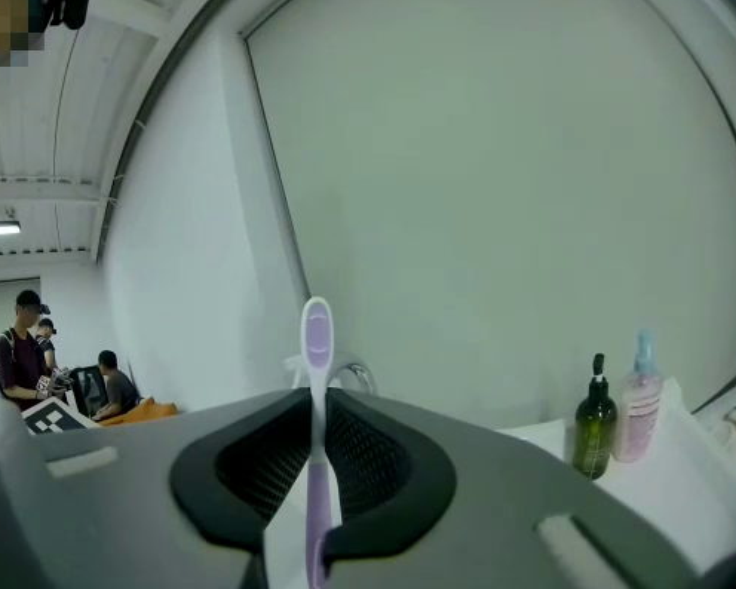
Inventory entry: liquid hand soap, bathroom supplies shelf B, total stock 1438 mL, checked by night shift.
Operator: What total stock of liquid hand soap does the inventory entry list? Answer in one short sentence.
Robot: The total stock of liquid hand soap is 1438 mL.
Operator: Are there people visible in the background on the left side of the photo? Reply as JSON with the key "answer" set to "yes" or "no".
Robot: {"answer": "yes"}
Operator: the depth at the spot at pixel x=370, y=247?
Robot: 57.2 centimeters.
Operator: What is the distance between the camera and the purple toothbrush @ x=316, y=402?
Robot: 10.0 centimeters.
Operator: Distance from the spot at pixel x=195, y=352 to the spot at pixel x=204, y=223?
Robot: 49.7 centimeters.
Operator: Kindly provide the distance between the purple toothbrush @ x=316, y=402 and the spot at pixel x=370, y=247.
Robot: 50.4 centimeters.
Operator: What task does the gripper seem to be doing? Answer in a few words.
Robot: Holding a toothbrush
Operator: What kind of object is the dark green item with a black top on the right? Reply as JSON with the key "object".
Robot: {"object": "pump bottle"}
